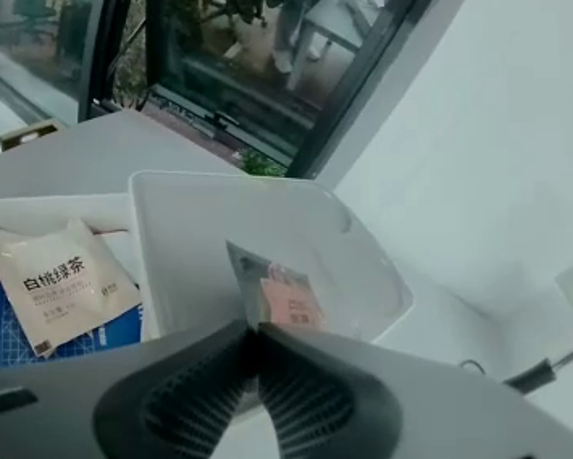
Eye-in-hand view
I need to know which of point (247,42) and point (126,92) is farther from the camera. Point (126,92)
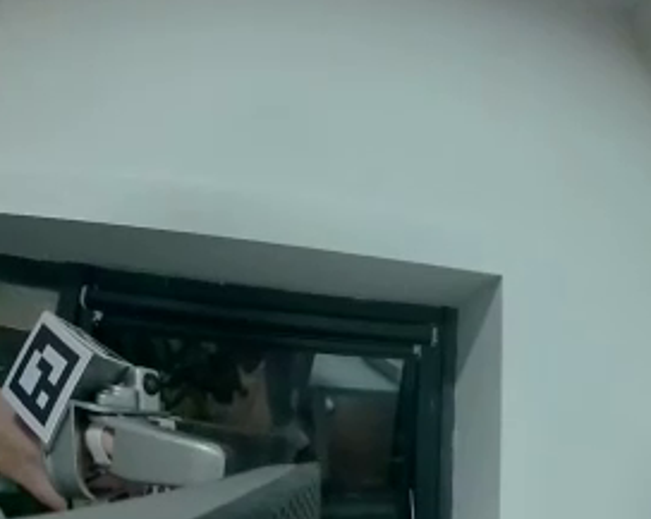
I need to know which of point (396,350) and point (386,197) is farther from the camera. Point (396,350)
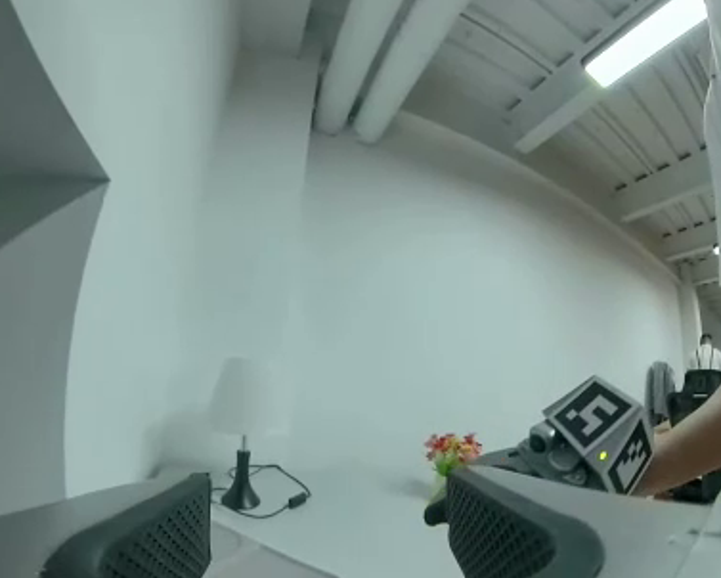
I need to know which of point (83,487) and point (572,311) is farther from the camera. Point (572,311)
